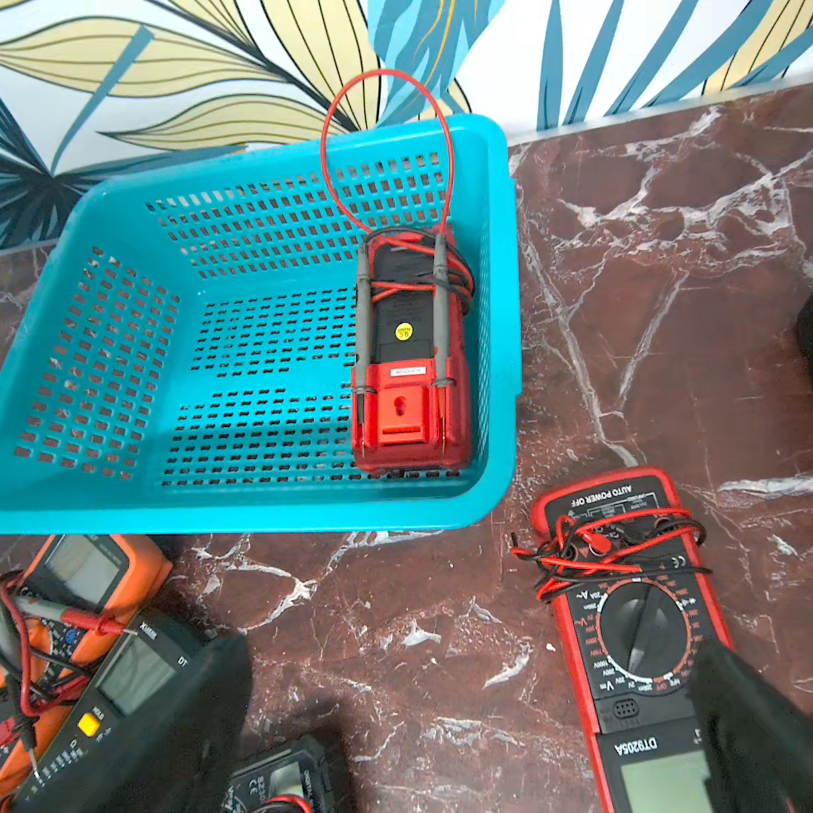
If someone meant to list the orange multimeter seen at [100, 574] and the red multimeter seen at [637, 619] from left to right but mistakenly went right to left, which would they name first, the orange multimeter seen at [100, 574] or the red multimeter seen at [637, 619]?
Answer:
the red multimeter
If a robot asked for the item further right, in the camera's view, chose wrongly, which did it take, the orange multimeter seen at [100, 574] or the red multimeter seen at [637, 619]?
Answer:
the orange multimeter
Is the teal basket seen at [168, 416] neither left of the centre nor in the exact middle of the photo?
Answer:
no
